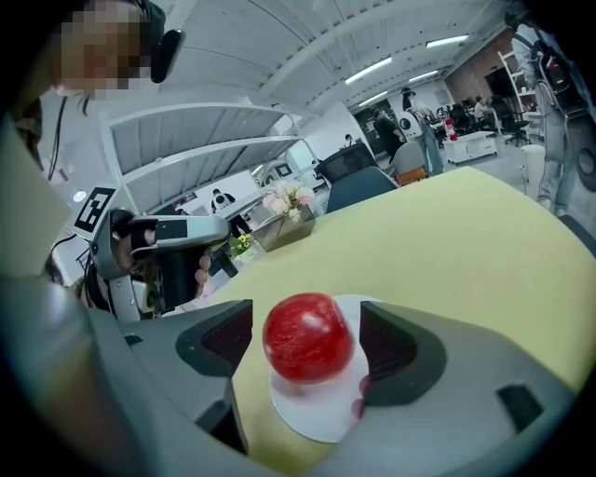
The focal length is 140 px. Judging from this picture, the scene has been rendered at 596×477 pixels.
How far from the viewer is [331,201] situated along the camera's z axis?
76.5 centimetres

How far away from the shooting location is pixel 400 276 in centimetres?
16.2

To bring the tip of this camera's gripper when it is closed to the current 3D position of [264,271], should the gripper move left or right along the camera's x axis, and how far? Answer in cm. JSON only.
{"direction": "left", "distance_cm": 10.5}

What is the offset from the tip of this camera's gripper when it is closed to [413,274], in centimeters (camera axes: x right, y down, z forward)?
(15.3, 0.0, 4.5)

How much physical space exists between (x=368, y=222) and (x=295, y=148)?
598.5cm

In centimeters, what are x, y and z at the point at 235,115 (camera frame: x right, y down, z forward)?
(-66.6, -117.4, 106.4)

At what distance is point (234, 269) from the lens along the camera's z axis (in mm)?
809

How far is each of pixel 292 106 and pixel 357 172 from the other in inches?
147.13

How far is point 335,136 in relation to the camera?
444.1cm

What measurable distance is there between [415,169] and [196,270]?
1721 millimetres

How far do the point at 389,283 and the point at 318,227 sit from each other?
32.3 centimetres

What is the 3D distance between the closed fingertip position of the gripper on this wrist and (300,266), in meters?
0.22

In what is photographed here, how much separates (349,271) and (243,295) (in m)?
0.29

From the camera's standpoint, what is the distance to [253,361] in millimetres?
161

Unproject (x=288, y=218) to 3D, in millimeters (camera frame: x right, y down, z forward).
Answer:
(-44, -50, 439)

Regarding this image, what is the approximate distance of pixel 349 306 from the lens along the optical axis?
0.526ft

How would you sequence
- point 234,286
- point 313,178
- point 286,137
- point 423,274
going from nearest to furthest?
point 423,274 → point 234,286 → point 286,137 → point 313,178

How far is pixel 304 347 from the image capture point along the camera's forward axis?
6.6 cm

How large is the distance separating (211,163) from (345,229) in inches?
46.81

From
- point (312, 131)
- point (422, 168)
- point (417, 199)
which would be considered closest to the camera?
point (417, 199)

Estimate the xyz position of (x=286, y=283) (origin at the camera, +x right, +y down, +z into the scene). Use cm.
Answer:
(-3.5, 10.8, 29.5)

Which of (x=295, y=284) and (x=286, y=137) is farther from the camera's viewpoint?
(x=286, y=137)

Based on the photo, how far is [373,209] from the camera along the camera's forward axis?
0.36 meters

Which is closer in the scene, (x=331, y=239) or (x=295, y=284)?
(x=295, y=284)

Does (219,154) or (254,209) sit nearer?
(219,154)

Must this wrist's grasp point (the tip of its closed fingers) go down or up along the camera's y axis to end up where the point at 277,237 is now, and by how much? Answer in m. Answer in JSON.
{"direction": "up", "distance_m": 0.043}

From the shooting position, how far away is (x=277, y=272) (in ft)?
1.18
